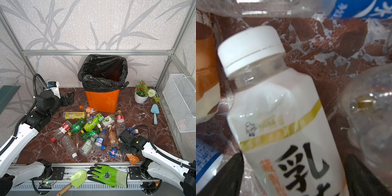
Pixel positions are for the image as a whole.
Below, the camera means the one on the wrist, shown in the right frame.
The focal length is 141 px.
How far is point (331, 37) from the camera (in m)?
0.112
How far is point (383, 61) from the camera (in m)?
0.113
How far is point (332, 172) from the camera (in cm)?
8.1
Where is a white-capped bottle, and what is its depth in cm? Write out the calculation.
Location: (281, 122)
Opposite edges: (234, 137), (322, 106)
Span in the image = sqrt((322 - 234)**2 + (137 - 106)**2) = 93 px
Real span ~ 5.2 cm
Depth = focal length * real span / span in the image = 141 * 5.2 / 93 = 7.9 cm
